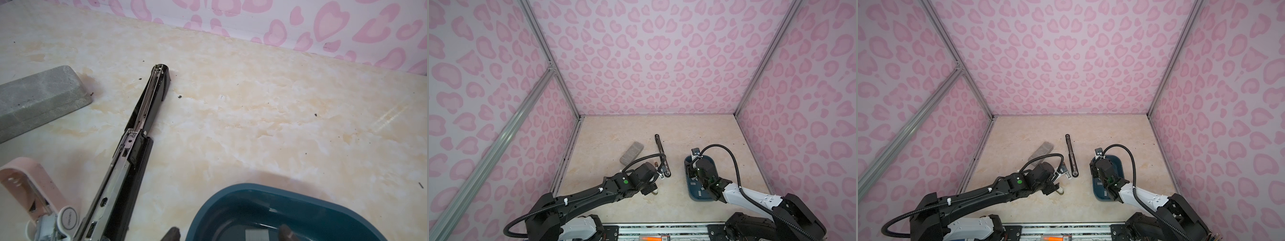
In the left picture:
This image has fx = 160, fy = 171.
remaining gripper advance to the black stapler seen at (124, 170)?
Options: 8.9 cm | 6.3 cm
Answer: 8.9 cm
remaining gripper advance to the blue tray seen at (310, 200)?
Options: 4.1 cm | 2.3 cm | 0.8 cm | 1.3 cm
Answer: 4.1 cm
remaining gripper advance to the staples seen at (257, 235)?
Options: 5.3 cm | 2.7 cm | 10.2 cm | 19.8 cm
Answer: 5.3 cm
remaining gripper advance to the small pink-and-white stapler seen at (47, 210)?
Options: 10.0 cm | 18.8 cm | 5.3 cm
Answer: 5.3 cm
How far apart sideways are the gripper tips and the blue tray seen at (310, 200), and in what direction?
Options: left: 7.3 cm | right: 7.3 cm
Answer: right: 7.3 cm
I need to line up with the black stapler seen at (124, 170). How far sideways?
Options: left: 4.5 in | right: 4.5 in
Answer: left: 4.5 in
